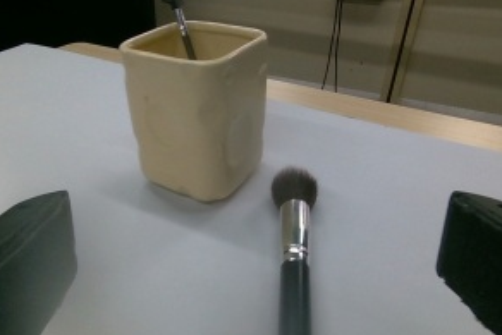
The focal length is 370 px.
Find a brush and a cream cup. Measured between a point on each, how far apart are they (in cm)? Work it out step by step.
Brush: pixel (296, 256), depth ≈ 21.4 cm
Cream cup: pixel (198, 109), depth ≈ 22.6 cm
Offset in the image plane ≈ 10.4 cm
Depth offset = 22.6 − 21.4 = 1.2 cm
Total distance = √(offset in the image plane² + depth offset²) = √(10.4² + 1.2²) = 10.5 cm
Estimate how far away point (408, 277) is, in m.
0.22
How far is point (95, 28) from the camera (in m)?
1.24
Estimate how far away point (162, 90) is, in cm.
23.2
